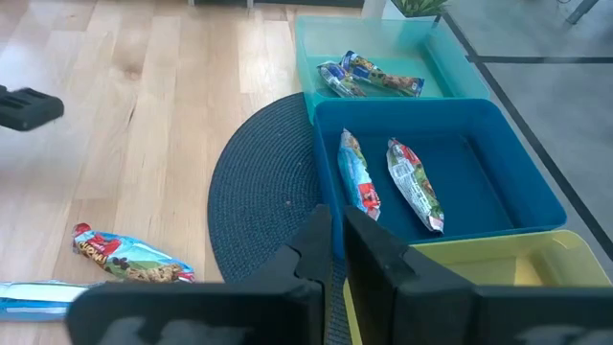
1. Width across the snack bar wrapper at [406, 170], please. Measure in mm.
I'd say 35 millimetres.
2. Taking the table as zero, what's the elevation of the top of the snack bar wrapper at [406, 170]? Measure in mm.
It reaches 35 millimetres.
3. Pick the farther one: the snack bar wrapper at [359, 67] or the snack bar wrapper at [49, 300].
The snack bar wrapper at [359, 67] is the more distant one.
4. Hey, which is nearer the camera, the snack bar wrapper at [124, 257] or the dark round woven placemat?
Going with the snack bar wrapper.
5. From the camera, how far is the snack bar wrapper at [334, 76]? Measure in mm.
The camera is 485 millimetres from the snack bar wrapper at [334, 76].
